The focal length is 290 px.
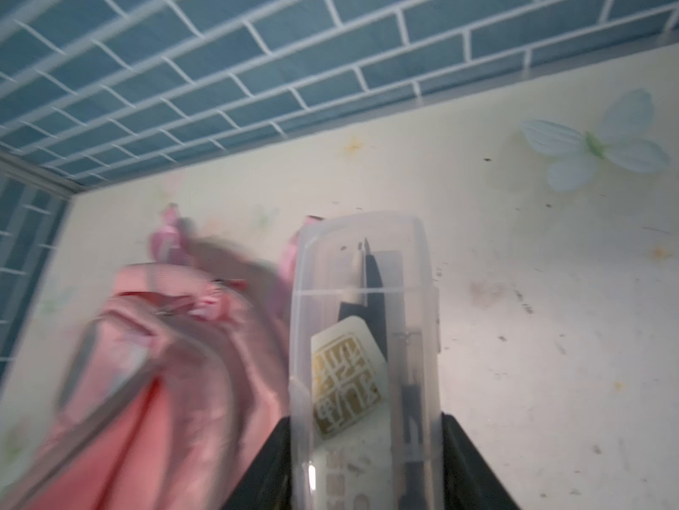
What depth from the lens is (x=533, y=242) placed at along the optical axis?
24.9cm

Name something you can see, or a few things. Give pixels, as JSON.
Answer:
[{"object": "clear plastic case", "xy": [364, 309]}, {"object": "bag", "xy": [147, 375]}]

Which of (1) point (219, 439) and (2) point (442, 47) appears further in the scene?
(2) point (442, 47)

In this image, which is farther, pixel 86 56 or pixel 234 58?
pixel 86 56

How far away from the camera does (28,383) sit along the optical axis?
1.715 feet

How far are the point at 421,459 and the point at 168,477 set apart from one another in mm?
227

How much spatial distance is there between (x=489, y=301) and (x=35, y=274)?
0.865m

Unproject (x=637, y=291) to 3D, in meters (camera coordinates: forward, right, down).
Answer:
(0.205, 0.234, 0.027)

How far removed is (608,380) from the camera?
19.6 cm

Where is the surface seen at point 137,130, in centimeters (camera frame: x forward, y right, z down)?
(51.5, -33.1, -19.2)

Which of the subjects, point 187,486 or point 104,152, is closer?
point 187,486

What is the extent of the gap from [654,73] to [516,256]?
207 millimetres

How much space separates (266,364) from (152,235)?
37.8 cm

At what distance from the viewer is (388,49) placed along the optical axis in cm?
33.1

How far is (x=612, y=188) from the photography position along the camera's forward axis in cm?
23.5

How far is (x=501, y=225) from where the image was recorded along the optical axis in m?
0.265

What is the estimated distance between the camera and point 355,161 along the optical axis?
36.9 cm

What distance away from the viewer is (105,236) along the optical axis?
568 millimetres
